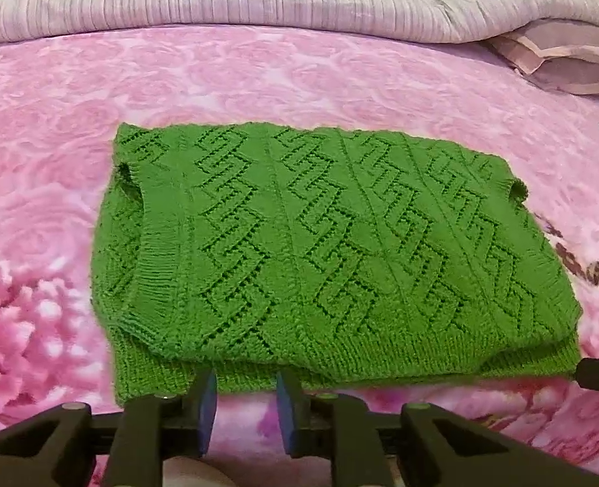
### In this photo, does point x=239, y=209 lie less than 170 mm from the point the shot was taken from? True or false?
False.

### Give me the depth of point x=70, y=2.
680 mm.

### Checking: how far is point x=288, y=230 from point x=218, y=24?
661 mm.

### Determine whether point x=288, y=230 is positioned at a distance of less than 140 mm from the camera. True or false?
False.

